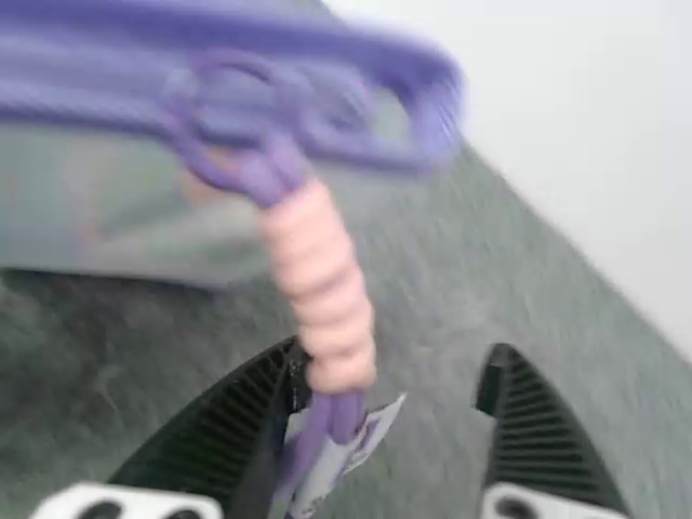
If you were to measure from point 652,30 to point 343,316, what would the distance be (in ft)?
1.307

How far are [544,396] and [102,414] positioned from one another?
21.1 cm

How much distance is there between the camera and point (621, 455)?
38.9 cm

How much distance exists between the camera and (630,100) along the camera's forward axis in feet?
1.314

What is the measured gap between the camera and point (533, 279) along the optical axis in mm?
439

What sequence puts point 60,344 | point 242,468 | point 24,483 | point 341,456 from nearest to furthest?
1. point 242,468
2. point 341,456
3. point 24,483
4. point 60,344

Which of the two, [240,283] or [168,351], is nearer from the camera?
[168,351]

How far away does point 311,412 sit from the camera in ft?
0.338

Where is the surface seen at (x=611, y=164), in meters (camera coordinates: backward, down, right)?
(-0.438, -0.085, 0.228)

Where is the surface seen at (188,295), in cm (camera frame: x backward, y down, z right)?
(-28.1, 2.0, -9.7)

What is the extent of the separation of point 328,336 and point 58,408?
0.196 meters

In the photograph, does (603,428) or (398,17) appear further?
(398,17)

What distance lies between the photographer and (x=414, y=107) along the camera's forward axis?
0.121 metres

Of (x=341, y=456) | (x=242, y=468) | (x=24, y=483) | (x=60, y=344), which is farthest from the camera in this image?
(x=60, y=344)

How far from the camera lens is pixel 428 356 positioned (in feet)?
1.127

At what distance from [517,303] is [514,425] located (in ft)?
1.092

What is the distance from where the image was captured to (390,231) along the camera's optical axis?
382 mm

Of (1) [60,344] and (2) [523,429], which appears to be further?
(1) [60,344]

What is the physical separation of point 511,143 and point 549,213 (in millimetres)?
83

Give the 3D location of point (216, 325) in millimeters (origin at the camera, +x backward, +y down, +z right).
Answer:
(-280, 38, -80)

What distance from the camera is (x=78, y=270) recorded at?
0.254 m

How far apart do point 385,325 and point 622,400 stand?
0.236 metres

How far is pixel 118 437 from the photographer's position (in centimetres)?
23.2
